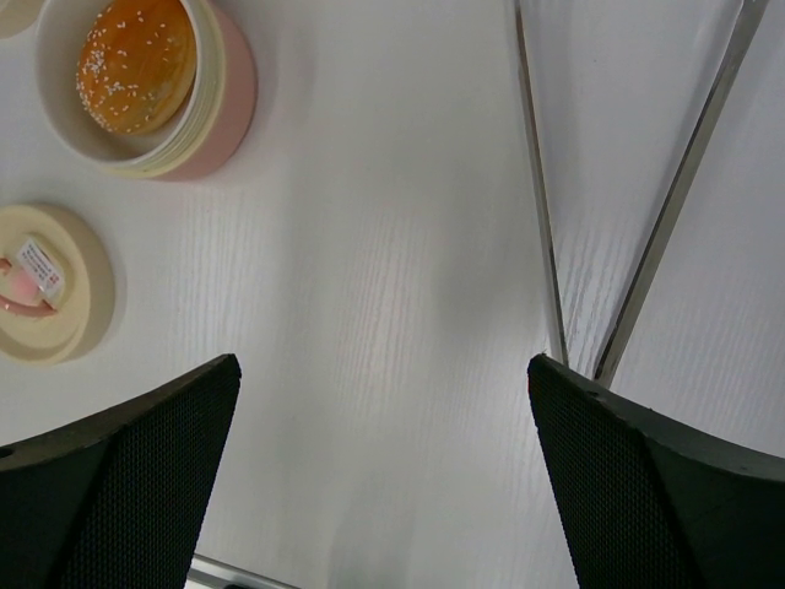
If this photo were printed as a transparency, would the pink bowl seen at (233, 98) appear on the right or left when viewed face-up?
left
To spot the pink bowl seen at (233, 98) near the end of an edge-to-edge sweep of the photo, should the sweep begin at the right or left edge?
right
